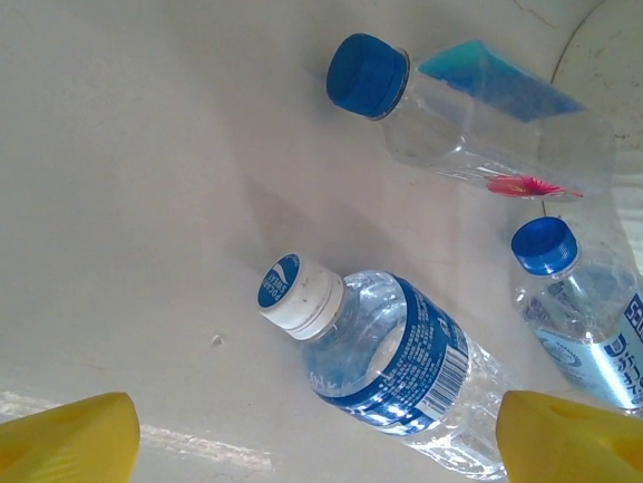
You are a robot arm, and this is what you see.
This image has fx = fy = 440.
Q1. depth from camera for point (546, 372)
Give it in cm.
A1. 32.1 centimeters.

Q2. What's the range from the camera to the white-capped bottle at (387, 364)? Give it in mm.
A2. 167 millimeters.

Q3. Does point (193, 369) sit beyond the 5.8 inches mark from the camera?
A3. Yes.

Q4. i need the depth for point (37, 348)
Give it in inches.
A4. 6.3 inches.

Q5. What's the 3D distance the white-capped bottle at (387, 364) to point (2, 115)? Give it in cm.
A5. 16.4 centimeters.

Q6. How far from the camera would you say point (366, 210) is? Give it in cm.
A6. 22.7 centimeters.

